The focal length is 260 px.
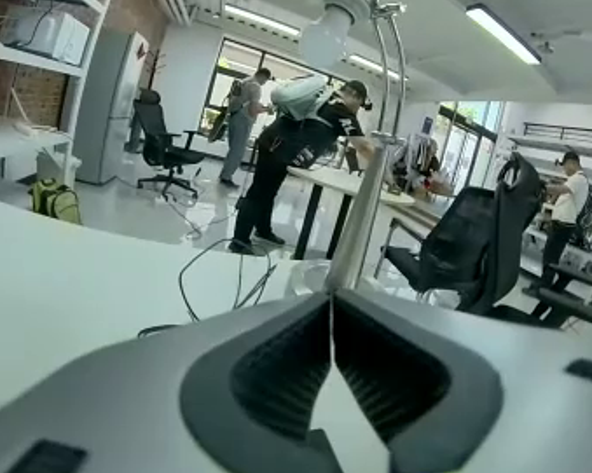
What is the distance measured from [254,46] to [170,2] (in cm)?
159.0

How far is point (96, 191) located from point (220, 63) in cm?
310.5

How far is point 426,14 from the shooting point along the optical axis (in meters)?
2.205

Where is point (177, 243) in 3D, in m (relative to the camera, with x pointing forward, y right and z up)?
(1.978, -0.890, -0.077)

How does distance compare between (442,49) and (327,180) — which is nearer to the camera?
(327,180)

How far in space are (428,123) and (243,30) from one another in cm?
372.9

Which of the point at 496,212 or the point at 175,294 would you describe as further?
the point at 496,212

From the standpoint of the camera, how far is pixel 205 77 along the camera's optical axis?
4005 millimetres

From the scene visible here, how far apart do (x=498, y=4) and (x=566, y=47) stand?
111.1 cm

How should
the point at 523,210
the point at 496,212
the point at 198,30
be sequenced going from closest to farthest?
the point at 496,212 → the point at 523,210 → the point at 198,30

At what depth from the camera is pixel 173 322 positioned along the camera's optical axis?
0.287 meters

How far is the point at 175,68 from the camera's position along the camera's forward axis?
385.1 centimetres

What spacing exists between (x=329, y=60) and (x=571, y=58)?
4063 millimetres

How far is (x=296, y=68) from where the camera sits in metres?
4.054

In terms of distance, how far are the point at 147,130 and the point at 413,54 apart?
13.860 feet

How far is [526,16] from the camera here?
146.4cm

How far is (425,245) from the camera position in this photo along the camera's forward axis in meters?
1.262

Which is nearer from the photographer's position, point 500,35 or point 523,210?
point 523,210

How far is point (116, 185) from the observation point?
8.207ft

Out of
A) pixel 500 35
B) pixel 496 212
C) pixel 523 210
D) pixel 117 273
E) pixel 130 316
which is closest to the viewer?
pixel 130 316

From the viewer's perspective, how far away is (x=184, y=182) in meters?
2.903

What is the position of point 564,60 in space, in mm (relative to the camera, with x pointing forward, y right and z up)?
(1785, 3404, 2004)

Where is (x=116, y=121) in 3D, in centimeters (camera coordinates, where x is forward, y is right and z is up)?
(223.8, -183.2, 102.6)
